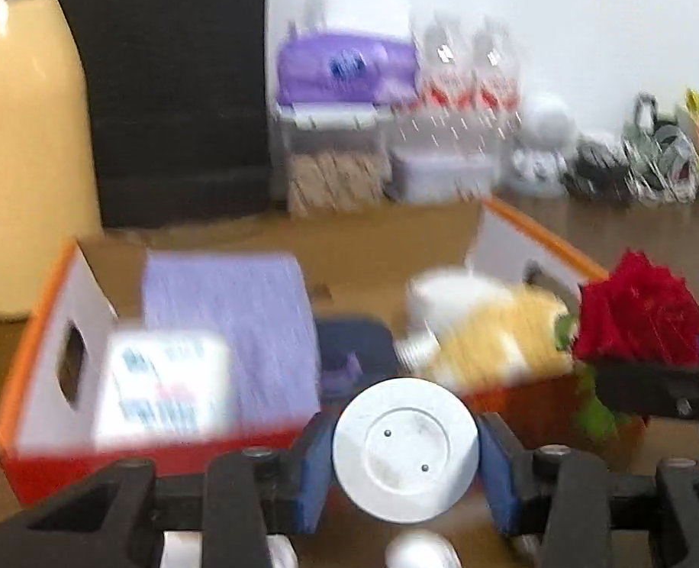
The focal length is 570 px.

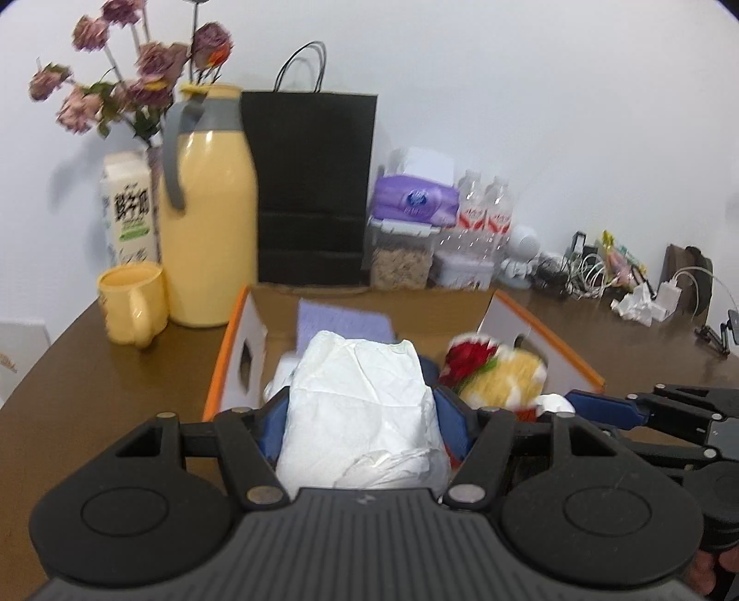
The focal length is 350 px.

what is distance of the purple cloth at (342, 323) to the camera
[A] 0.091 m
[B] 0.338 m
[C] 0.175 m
[B]
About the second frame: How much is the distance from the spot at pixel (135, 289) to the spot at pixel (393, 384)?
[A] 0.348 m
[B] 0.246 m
[A]
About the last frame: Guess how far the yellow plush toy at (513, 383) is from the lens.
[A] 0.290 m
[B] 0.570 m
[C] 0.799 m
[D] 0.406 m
[A]
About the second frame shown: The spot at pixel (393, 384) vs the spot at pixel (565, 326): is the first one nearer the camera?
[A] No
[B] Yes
[B]
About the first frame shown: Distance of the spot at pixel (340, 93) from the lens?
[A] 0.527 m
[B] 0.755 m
[A]
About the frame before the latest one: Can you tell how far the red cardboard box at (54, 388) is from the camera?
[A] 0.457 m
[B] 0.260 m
[B]
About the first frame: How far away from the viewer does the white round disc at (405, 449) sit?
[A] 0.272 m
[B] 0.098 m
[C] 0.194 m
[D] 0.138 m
[D]
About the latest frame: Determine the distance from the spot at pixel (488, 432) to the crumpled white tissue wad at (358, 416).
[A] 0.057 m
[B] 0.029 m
[A]
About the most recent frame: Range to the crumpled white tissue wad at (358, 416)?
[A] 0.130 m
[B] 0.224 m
[A]
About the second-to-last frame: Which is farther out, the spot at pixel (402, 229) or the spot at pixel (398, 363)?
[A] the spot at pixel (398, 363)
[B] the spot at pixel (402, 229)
[B]
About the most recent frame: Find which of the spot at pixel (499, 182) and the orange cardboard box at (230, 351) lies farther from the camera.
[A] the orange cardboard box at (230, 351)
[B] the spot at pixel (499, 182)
[B]
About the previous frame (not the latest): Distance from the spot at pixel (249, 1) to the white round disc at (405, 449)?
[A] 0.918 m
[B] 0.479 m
[B]
